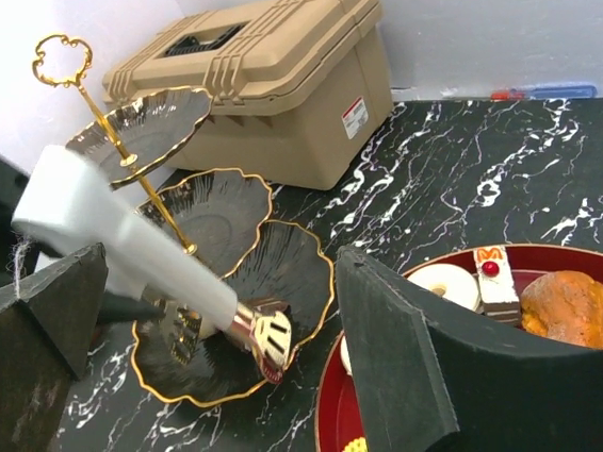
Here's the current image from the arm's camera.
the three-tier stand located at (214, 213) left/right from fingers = 1.8 centimetres left
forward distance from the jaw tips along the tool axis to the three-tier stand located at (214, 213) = 22.7 centimetres
